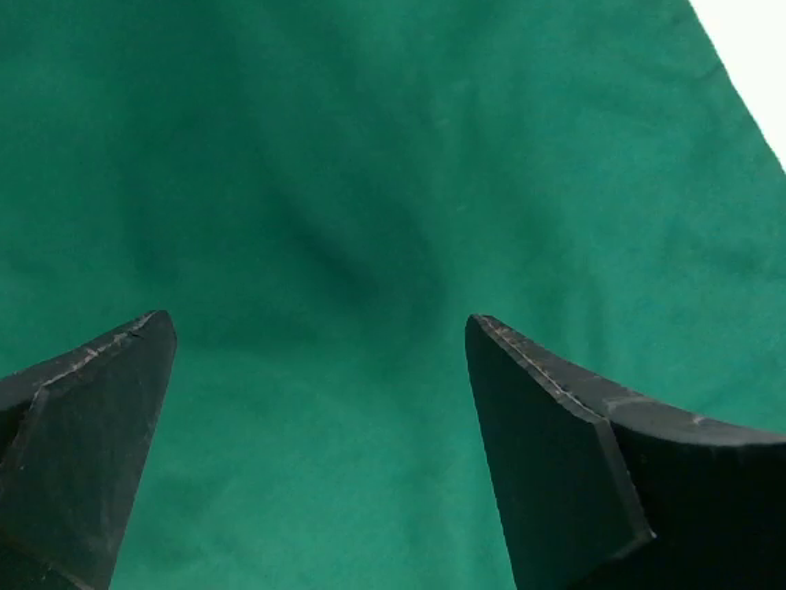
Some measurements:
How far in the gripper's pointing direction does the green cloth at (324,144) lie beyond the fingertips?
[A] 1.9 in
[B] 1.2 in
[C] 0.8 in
A
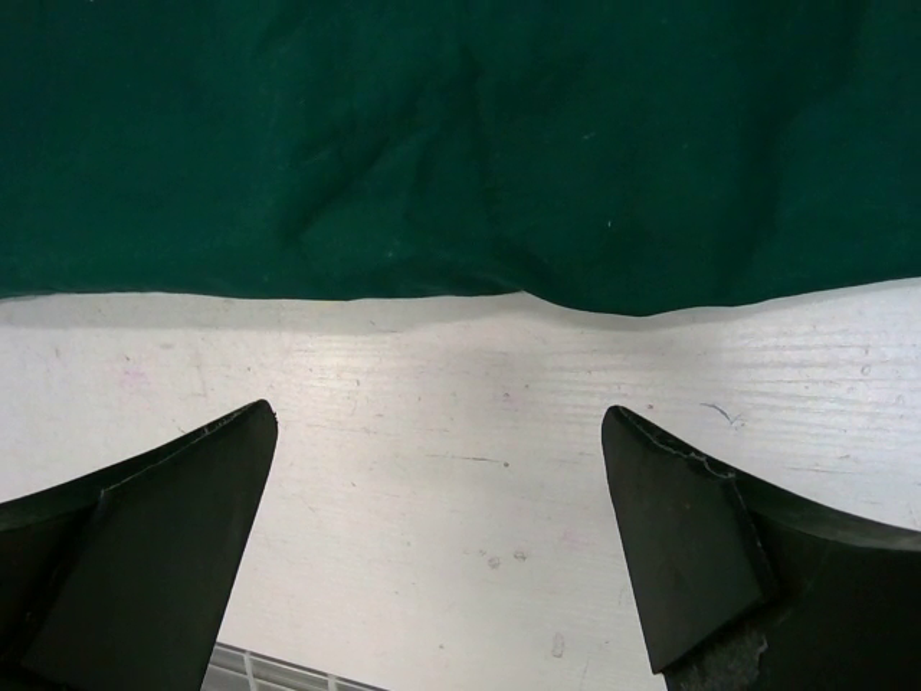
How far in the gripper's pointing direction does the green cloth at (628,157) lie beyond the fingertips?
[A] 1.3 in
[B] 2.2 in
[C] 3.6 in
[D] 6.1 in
C
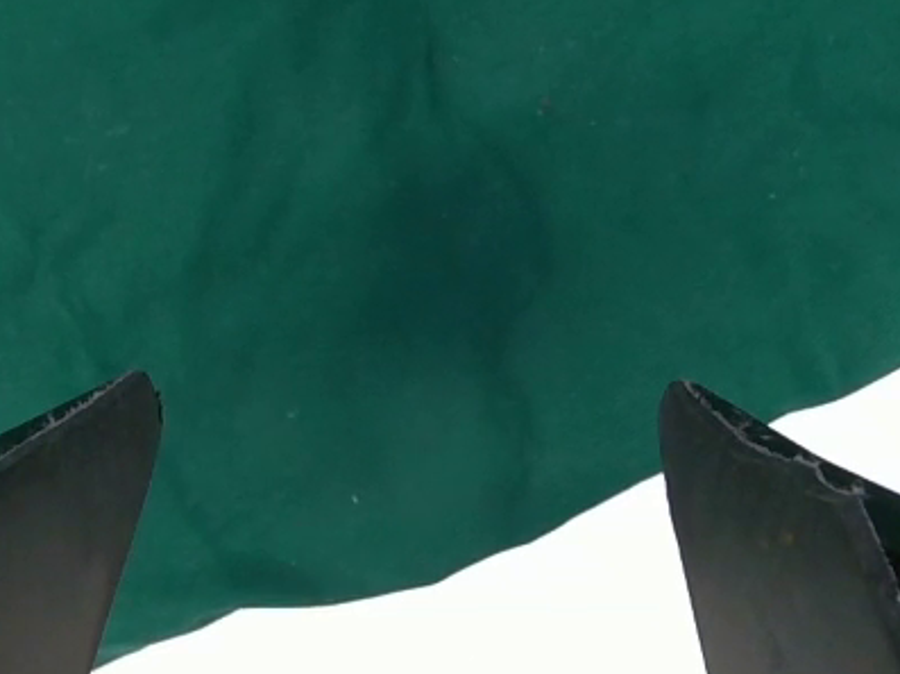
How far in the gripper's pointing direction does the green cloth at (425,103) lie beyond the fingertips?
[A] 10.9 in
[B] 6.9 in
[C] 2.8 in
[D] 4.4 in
D
